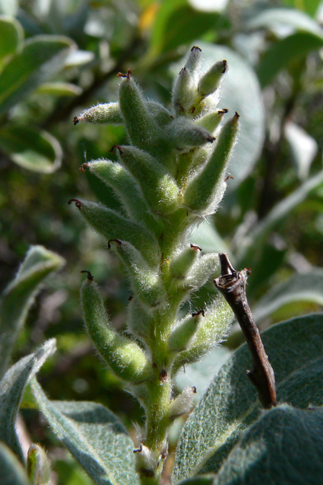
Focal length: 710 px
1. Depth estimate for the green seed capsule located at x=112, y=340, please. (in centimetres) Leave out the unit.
5.4
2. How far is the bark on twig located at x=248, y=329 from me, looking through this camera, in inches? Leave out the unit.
2.0
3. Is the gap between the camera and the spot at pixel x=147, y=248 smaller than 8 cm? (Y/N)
Y.
